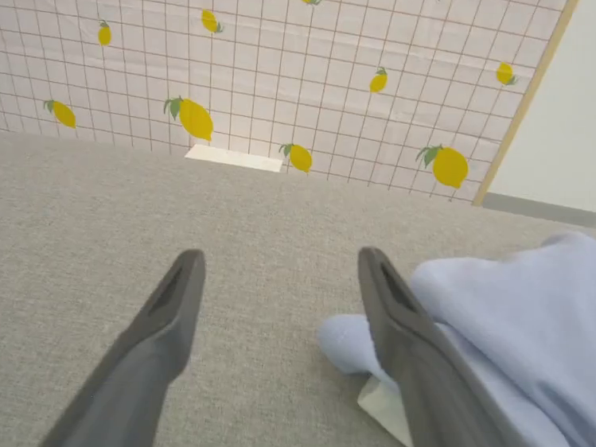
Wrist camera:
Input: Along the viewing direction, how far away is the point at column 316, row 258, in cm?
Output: 28.6 cm
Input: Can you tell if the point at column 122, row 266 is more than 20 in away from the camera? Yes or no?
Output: No
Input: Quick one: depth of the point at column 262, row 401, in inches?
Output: 7.4 in
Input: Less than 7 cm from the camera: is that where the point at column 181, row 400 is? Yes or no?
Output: No
